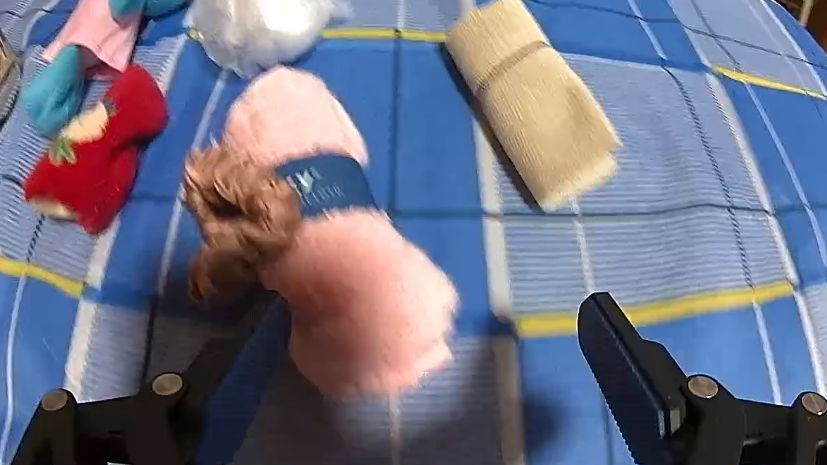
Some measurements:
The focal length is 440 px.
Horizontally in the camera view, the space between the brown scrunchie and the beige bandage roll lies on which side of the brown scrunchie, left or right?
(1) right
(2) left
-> 1
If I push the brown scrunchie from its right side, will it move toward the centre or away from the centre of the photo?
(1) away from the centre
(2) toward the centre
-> 1
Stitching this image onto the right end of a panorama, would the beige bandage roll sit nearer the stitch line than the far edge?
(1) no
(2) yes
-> 1
